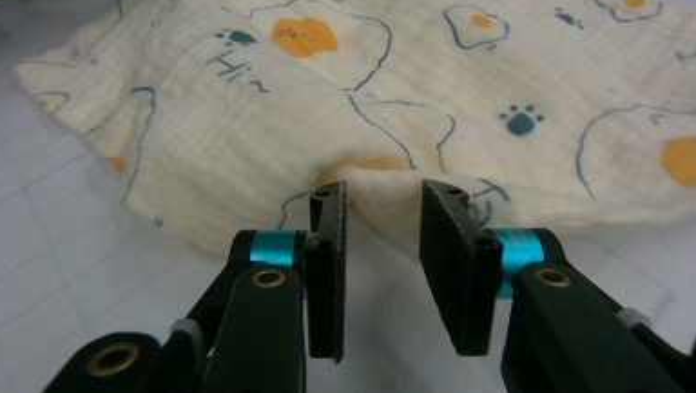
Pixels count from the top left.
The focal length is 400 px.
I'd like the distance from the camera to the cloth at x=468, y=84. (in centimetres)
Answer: 17.7 cm.
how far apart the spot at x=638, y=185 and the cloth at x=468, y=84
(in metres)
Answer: About 0.077 m apart.
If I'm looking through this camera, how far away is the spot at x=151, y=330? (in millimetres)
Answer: 122 mm from the camera.
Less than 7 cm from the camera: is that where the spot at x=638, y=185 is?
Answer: No.
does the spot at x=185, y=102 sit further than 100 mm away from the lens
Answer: Yes.
